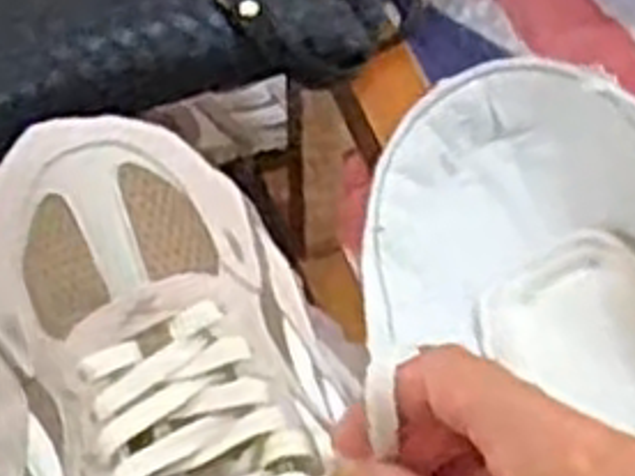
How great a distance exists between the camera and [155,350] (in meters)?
0.448

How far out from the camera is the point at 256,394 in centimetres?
43.7

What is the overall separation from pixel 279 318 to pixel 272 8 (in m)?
0.192

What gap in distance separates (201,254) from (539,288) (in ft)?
0.458

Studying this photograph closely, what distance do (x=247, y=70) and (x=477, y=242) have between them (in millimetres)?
128

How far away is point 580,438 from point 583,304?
0.170 metres

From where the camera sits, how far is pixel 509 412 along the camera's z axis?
37.4 cm

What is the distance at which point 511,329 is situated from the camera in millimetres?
534

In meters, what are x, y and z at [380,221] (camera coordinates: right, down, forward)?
(0.024, -0.006, 0.553)

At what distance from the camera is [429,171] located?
564 millimetres

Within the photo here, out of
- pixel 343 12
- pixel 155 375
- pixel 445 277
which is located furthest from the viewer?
pixel 343 12

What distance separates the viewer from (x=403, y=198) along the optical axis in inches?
21.96

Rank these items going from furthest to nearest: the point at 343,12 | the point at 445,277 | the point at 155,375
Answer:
1. the point at 343,12
2. the point at 445,277
3. the point at 155,375

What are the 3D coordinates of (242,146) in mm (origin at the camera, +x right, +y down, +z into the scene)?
(-46, -57, 882)

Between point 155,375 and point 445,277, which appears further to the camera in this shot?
point 445,277

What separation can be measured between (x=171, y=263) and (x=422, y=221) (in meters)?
0.135

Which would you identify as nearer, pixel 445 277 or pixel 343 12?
pixel 445 277

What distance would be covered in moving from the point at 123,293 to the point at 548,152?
0.197m

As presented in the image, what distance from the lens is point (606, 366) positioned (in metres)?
0.524

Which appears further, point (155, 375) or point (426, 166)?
point (426, 166)

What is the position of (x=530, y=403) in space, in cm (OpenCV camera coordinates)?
(5.4, 4.2, 37.6)

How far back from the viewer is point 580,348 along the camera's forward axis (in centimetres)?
52.8

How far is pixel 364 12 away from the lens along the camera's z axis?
645mm
